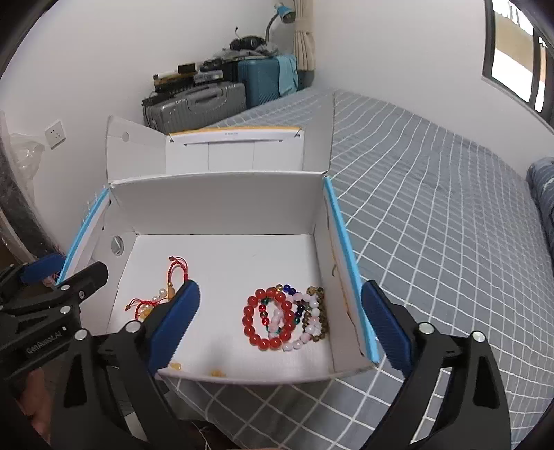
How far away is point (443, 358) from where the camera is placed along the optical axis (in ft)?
0.154

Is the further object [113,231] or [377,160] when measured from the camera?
[377,160]

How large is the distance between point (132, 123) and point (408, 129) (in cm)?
99.8

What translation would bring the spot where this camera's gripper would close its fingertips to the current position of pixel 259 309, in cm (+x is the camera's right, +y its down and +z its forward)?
(-3.2, 7.2, 13.1)

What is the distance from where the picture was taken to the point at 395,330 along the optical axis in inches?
2.70

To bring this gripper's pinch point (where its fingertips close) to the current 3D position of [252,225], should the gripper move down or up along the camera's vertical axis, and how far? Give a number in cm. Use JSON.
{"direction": "up", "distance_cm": 3.7}

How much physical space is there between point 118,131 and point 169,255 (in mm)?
240

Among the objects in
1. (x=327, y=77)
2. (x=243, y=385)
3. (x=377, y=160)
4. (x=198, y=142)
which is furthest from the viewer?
(x=327, y=77)

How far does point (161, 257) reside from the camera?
308 mm

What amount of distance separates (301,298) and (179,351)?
6.90 inches

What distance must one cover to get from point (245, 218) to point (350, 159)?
1.304 ft

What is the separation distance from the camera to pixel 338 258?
20.8 centimetres

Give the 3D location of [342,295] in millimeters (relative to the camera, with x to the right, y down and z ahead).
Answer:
(59, 70, 201)

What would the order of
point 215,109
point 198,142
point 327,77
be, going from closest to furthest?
point 198,142, point 215,109, point 327,77

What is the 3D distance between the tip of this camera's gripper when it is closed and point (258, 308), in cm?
15.5

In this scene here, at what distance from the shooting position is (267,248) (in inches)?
13.03

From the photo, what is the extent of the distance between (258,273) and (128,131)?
0.350m

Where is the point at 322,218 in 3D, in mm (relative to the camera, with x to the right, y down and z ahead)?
(53, -10, 286)

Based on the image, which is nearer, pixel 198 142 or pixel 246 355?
pixel 246 355

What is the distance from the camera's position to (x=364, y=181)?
1.613ft

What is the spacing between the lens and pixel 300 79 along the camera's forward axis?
108.4 centimetres

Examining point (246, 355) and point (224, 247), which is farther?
point (224, 247)

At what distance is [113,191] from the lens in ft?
0.840

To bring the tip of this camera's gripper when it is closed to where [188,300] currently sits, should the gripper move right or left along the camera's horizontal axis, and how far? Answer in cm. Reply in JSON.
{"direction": "left", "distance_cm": 4.8}

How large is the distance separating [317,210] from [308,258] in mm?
74

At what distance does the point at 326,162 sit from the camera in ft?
0.919

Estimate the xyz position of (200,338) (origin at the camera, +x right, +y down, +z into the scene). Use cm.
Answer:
(-10.5, 14.3, 23.0)
